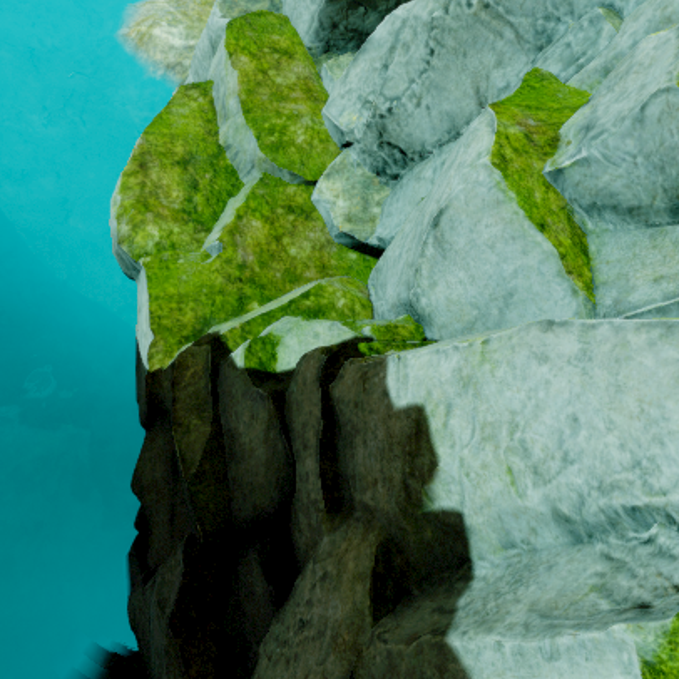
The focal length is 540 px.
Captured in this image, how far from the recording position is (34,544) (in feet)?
25.9

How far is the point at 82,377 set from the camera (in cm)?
891

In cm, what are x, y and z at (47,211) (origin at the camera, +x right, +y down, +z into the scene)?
(-549, -244, 965)

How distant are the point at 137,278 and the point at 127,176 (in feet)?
4.76

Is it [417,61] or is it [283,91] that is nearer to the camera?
[417,61]

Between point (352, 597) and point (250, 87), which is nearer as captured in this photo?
point (352, 597)

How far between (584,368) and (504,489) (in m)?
0.77

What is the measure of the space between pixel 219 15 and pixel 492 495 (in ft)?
29.5

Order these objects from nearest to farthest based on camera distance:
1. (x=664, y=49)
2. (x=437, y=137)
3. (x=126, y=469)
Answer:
(x=664, y=49) → (x=437, y=137) → (x=126, y=469)

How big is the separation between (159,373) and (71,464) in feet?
10.6

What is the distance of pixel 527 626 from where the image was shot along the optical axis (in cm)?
228

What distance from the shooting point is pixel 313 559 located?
12.8 feet

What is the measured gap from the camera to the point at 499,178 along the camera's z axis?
3.97 m

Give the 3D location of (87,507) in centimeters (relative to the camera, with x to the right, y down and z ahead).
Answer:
(-379, 245, 831)

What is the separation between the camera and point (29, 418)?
839 cm

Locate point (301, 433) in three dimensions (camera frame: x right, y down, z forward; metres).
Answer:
(-0.31, 0.72, 4.43)

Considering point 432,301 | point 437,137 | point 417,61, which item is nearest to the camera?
point 432,301

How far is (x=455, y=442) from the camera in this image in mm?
3175

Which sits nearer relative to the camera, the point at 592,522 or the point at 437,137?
the point at 592,522

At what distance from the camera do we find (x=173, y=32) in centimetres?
1134

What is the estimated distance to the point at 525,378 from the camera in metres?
2.82

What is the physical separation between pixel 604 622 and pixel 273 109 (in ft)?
24.2

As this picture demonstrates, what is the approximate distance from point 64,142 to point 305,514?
9657 mm
